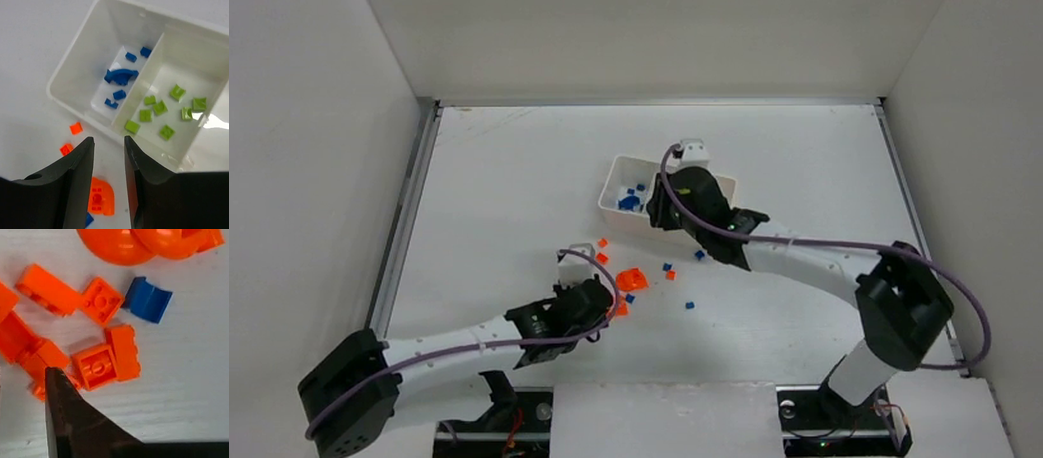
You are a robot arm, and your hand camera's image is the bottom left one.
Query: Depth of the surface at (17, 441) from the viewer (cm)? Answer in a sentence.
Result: Along the camera's viewing axis, the surface at (17, 441) is 17.4 centimeters out.
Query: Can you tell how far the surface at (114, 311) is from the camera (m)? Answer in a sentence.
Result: The depth of the surface at (114, 311) is 0.180 meters.
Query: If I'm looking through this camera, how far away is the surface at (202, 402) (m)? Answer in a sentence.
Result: The camera sees the surface at (202, 402) at a depth of 0.207 meters.
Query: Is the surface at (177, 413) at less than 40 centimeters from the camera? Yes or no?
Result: Yes.
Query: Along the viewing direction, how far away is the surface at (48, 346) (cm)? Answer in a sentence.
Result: Seen from the camera, the surface at (48, 346) lies at a depth of 16.1 centimeters.
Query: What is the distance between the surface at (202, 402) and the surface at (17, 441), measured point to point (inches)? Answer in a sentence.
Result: The estimated distance from the surface at (17, 441) to the surface at (202, 402) is 3.6 inches.
